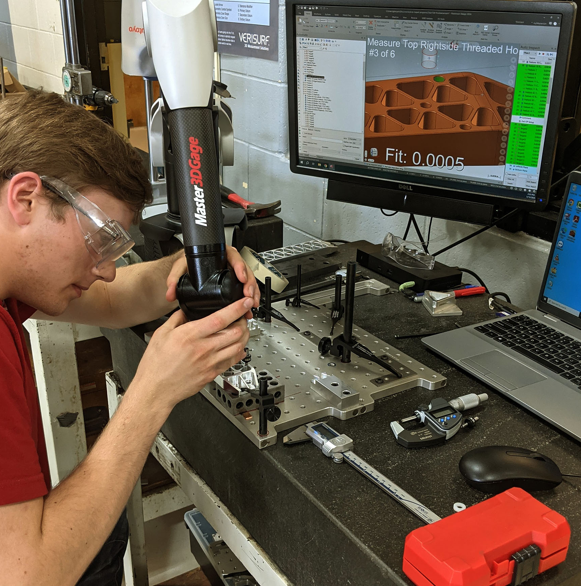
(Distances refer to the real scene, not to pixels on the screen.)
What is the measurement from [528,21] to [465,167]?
0.80 ft

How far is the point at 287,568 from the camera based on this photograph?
793mm

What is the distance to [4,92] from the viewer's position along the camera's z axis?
9.03 ft

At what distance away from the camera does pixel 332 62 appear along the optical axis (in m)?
1.19

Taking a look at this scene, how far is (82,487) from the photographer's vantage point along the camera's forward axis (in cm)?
73

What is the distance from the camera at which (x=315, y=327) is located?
1065 millimetres

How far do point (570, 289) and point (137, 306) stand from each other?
719 mm

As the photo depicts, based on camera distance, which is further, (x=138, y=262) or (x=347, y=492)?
(x=138, y=262)

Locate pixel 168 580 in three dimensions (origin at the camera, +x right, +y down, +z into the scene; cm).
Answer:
(-33, 77, 170)

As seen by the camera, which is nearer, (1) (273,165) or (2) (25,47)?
(1) (273,165)

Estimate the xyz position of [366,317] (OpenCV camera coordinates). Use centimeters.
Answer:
(14, 4, 114)

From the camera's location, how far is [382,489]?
2.37ft

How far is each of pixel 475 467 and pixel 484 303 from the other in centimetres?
52

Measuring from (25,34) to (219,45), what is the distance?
1.71 m

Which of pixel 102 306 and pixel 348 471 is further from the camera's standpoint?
pixel 102 306

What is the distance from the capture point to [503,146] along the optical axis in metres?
1.06

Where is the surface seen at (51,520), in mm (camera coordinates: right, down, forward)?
(-257, 245, 682)

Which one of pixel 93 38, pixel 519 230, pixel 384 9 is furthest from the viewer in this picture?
pixel 93 38

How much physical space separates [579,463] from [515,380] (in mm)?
164

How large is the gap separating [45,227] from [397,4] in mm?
699

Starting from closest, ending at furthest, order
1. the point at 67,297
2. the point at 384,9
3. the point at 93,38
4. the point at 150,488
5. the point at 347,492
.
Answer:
the point at 347,492, the point at 67,297, the point at 384,9, the point at 150,488, the point at 93,38

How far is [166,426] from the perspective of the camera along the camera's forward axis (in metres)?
1.10

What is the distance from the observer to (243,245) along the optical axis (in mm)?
1399
